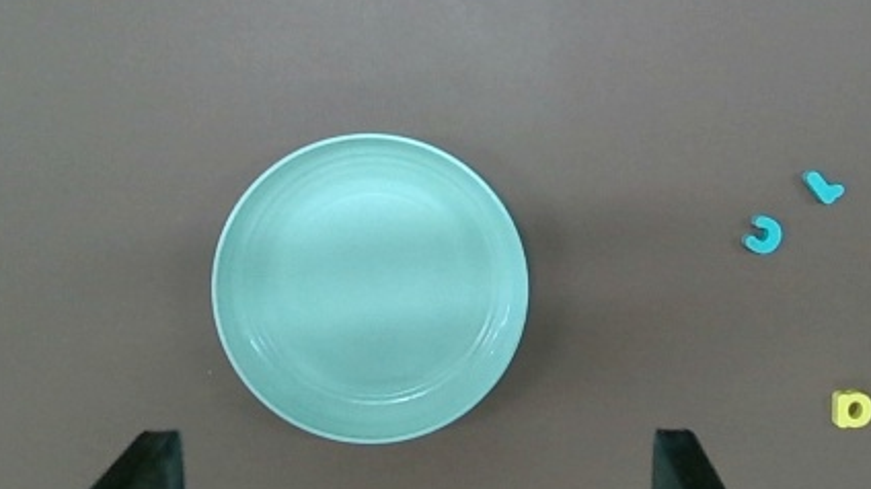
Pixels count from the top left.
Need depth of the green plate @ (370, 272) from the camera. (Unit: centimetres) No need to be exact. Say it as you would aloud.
fifty-two centimetres
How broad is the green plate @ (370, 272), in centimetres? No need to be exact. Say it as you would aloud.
twenty centimetres
